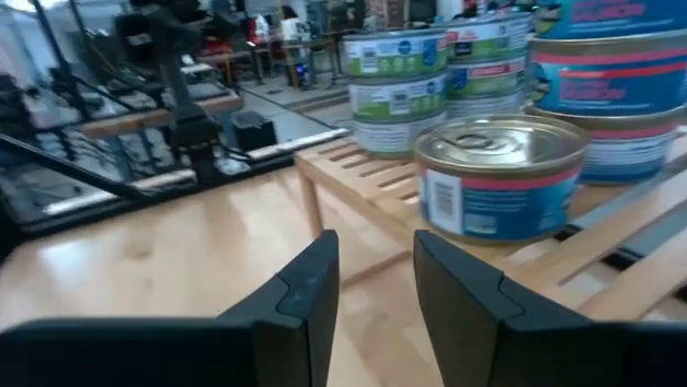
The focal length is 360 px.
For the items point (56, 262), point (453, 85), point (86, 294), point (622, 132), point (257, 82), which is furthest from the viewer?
point (257, 82)

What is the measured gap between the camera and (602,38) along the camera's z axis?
189mm

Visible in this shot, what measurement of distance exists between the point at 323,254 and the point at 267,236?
0.482 meters

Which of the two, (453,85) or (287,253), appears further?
(287,253)

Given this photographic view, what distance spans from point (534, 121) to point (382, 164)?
5.07 inches

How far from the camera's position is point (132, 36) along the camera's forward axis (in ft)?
1.471

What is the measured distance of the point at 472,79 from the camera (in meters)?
0.317

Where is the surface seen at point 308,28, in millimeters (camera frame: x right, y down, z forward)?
(-486, -2283, 4903)

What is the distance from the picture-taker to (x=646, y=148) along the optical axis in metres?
0.209

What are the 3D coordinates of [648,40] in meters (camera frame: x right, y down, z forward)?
(0.157, -0.078, 0.183)

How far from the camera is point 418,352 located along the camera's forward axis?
33.0 cm

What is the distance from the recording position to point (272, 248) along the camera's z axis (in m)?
0.517

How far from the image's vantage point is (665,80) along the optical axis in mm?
190

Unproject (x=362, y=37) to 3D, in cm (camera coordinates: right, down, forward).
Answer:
(1.5, -12.4, 28.1)

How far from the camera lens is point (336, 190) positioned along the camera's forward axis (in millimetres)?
305

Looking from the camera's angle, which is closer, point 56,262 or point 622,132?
point 622,132

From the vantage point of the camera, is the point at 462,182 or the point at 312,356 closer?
the point at 312,356

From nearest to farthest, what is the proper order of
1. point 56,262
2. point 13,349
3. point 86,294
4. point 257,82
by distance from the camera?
point 13,349 < point 86,294 < point 56,262 < point 257,82

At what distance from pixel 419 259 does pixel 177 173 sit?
84.4 cm

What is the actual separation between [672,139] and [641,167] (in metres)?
0.023

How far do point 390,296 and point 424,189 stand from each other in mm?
232

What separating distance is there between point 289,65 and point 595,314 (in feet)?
17.728

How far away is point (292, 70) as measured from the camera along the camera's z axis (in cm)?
513.4
